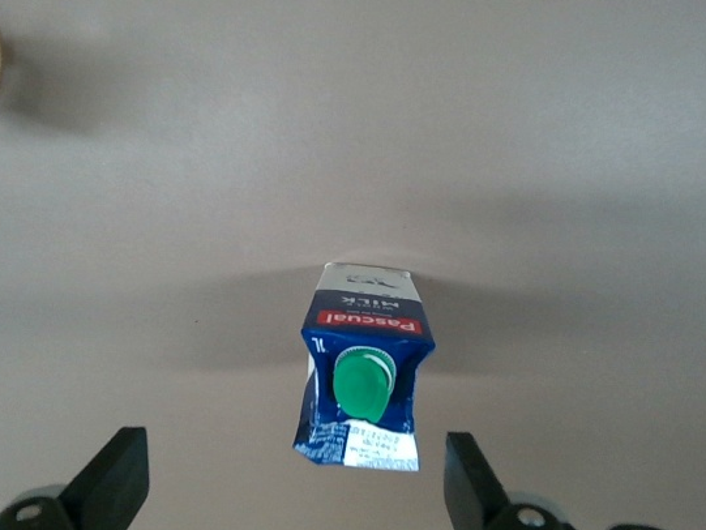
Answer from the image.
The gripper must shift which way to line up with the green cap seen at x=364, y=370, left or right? right
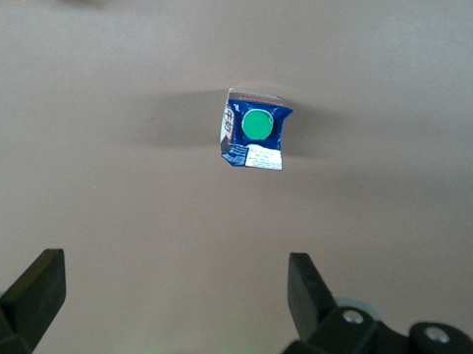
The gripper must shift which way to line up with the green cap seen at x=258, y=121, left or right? right
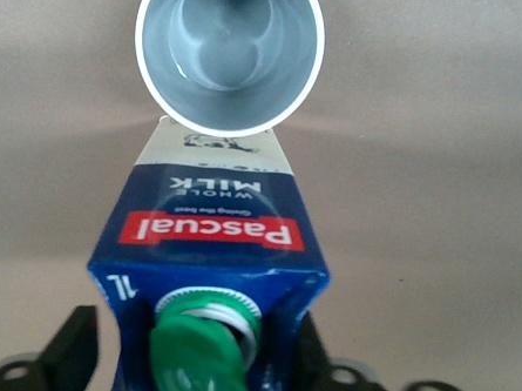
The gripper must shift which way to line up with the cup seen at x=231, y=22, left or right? right
